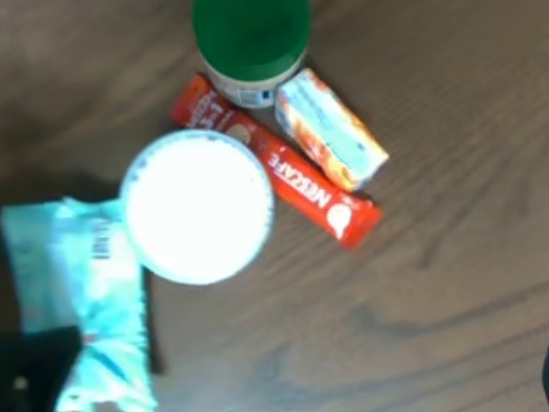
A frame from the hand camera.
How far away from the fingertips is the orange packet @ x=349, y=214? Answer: Around 0.264 m, I'd say.
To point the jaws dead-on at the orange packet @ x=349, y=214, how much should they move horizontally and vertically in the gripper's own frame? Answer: Go 0.056 m to the right and 0.103 m down.
